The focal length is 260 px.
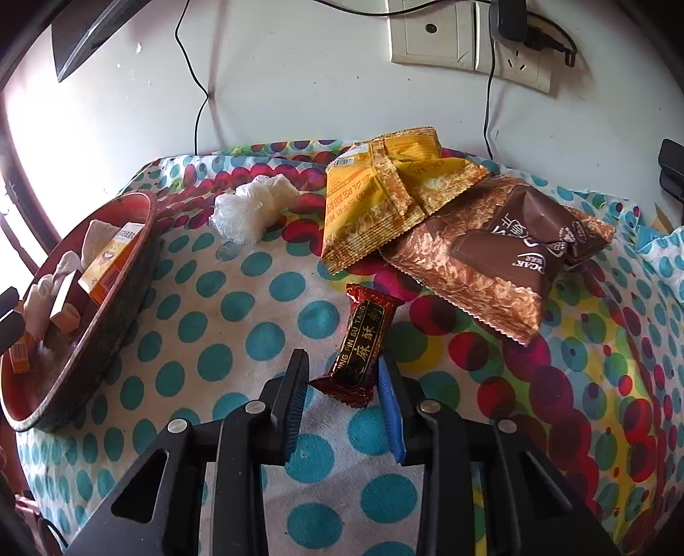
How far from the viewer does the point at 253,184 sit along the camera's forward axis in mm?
189

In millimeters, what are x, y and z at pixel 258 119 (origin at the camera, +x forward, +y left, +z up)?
(274, 107, 221)

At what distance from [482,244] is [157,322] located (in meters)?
0.218

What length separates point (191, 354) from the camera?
0.463 ft

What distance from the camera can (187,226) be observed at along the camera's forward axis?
234 millimetres

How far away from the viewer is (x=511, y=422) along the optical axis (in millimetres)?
62

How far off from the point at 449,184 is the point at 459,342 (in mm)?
90

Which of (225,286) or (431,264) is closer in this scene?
(431,264)

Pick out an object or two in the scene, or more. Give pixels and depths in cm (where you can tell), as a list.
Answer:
- tray (107, 308)
- dark red candy bar (364, 337): 12.2 cm
- yellow snack packet (376, 192): 14.8 cm
- brown snack packet (491, 256): 11.6 cm
- socket (432, 34)
- dotted cloth (240, 324): 15.2 cm

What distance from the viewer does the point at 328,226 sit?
0.164 meters

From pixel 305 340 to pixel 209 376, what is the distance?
0.061 m

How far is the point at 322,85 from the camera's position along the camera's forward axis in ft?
0.743

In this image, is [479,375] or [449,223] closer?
[479,375]

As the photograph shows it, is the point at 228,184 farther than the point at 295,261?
Yes

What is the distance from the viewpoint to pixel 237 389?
0.126m

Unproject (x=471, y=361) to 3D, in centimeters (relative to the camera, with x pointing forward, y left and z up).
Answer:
(12.2, -6.8, -3.7)

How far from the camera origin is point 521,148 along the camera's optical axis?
211 mm

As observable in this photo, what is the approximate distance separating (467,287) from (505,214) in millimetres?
55
